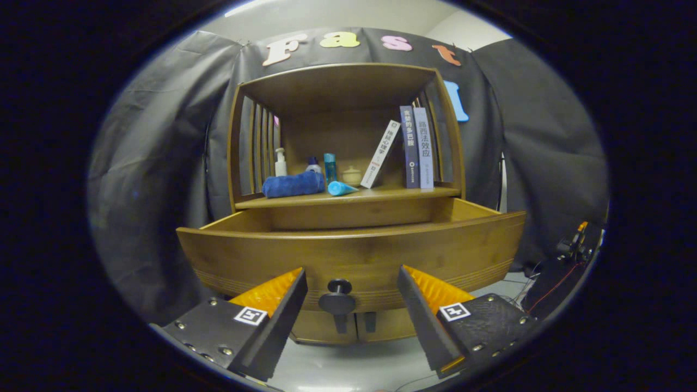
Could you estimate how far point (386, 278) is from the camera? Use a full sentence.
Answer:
In camera coordinates, point (386, 278) has a depth of 170 millimetres.
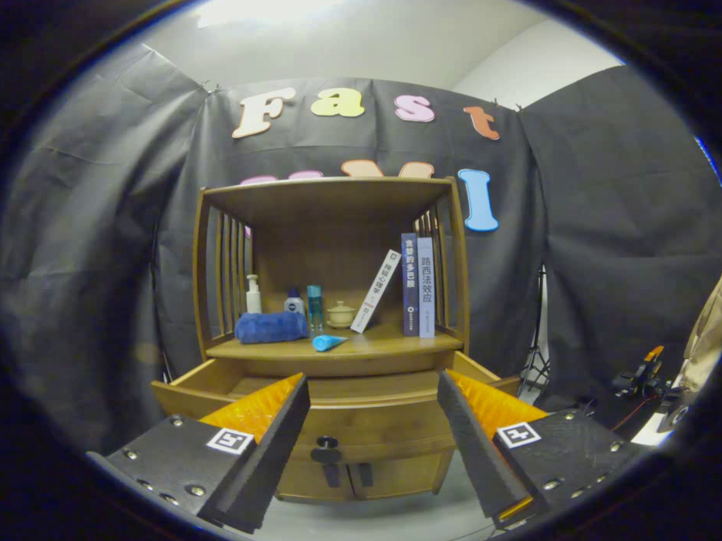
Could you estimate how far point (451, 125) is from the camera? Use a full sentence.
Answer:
In camera coordinates, point (451, 125) has a depth of 964 millimetres.
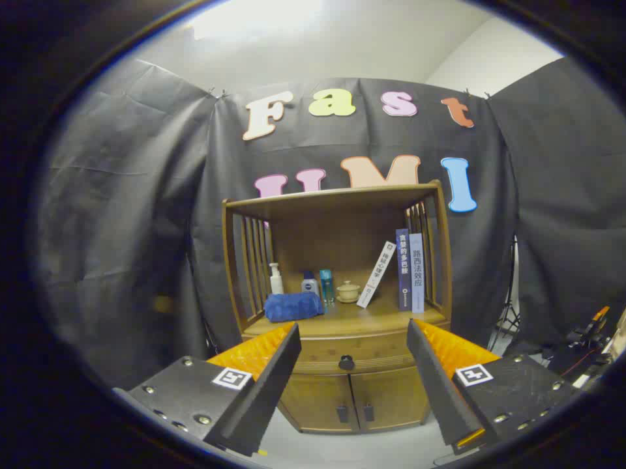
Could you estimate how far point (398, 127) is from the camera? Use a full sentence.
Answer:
In camera coordinates, point (398, 127) has a depth of 862 millimetres.
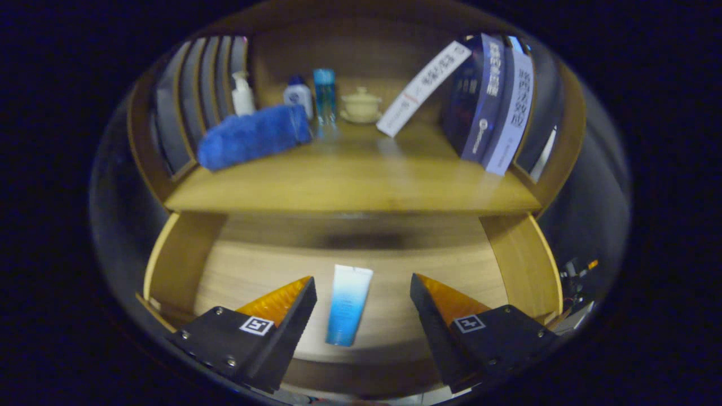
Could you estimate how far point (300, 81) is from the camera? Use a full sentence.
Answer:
In camera coordinates, point (300, 81) has a depth of 274 millimetres.
